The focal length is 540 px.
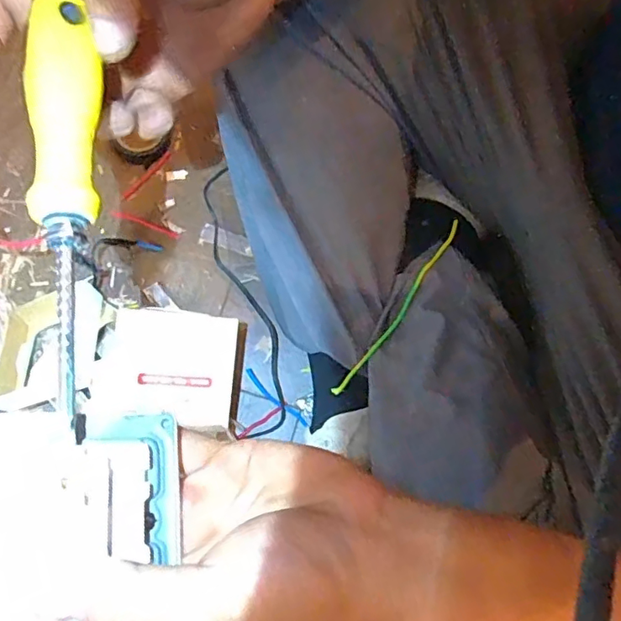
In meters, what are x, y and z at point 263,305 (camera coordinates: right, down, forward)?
(-0.048, -0.005, 0.541)

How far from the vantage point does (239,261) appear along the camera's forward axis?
1.806 feet

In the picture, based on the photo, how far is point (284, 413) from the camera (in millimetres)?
522

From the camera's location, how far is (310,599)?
0.634 ft

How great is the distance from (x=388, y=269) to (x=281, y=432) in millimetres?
189

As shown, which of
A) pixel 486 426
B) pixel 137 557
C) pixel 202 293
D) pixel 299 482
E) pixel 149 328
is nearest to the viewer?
pixel 137 557

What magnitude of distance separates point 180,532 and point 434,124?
0.33 metres

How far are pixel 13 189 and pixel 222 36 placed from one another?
37.6cm

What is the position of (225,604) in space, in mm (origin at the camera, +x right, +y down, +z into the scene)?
(-29, 100, 186)

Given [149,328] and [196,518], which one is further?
[149,328]

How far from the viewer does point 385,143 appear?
411mm

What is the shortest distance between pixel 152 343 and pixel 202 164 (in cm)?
23.7

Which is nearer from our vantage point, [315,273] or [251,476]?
[251,476]

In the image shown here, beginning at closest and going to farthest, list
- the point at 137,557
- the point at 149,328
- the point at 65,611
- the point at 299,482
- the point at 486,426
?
the point at 65,611
the point at 137,557
the point at 299,482
the point at 486,426
the point at 149,328

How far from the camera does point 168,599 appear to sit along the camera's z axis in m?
0.18

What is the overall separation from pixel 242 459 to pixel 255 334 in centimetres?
28.8

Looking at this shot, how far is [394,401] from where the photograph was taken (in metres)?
0.41

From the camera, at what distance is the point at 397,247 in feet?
1.44

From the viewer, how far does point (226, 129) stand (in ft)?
1.50

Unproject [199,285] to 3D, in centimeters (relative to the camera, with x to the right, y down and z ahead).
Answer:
(-11.4, -2.6, 54.8)

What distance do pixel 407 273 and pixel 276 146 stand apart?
146 mm

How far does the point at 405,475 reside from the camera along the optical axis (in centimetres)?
37.7

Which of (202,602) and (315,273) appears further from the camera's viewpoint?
(315,273)
